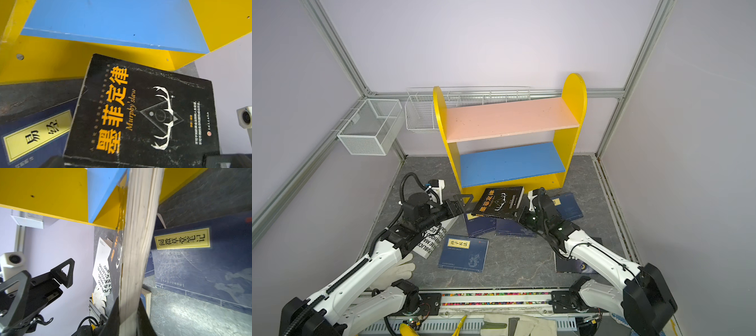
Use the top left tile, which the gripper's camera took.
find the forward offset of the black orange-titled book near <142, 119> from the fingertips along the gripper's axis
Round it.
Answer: 12 centimetres
